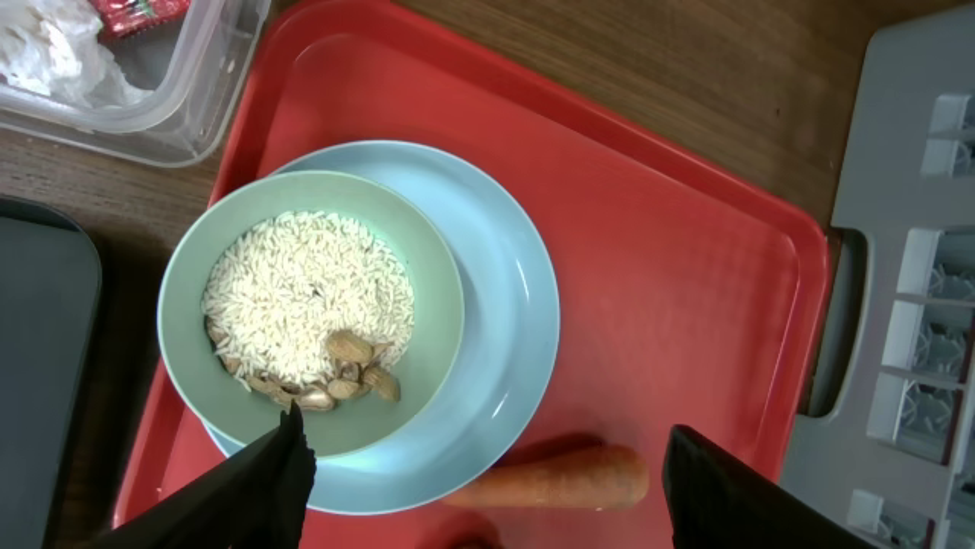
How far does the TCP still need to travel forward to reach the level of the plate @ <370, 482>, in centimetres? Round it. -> 11 centimetres
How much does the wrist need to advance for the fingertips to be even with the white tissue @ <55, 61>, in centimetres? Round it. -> 13 centimetres
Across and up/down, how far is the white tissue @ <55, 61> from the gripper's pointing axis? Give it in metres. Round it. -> Left: 0.16 metres / up: 0.06 metres
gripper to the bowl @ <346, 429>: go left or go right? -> Left
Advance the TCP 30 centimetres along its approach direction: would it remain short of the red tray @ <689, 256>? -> No
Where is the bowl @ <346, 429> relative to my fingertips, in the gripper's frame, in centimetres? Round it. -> Left: 6 centimetres / down: 8 centimetres / forward: 10 centimetres
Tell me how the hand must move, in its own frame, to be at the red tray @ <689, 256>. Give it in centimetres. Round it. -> Right: 14 centimetres / down: 6 centimetres / forward: 24 centimetres
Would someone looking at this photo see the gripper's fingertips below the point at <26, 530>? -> No
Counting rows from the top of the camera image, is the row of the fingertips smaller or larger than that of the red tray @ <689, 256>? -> Larger
